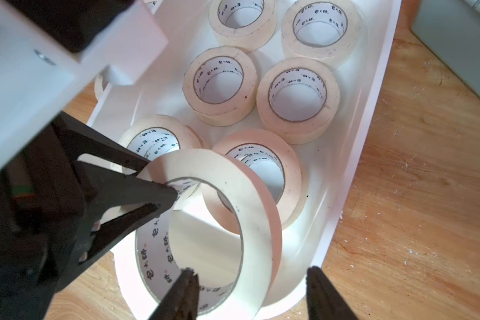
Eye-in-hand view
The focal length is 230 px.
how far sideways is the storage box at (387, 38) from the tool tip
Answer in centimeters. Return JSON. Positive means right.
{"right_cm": 15.6}
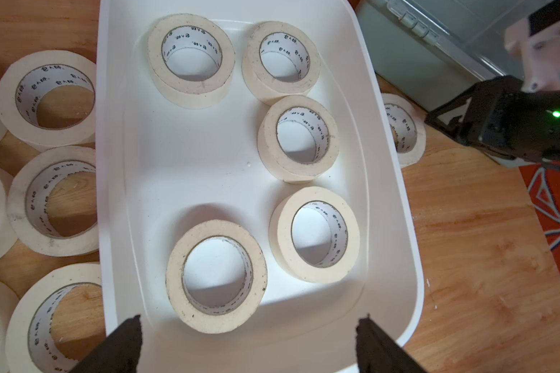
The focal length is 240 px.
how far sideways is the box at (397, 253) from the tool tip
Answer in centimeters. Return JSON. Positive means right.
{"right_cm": 18.6}
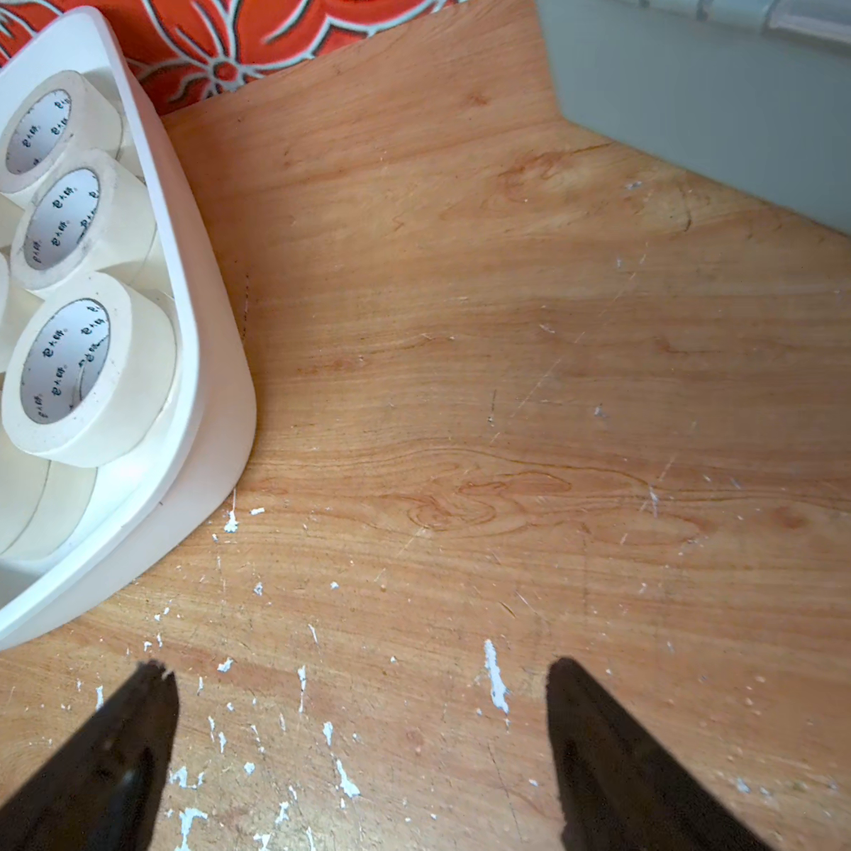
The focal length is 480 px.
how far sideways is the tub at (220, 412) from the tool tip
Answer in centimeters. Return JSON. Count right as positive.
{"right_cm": -7.2}
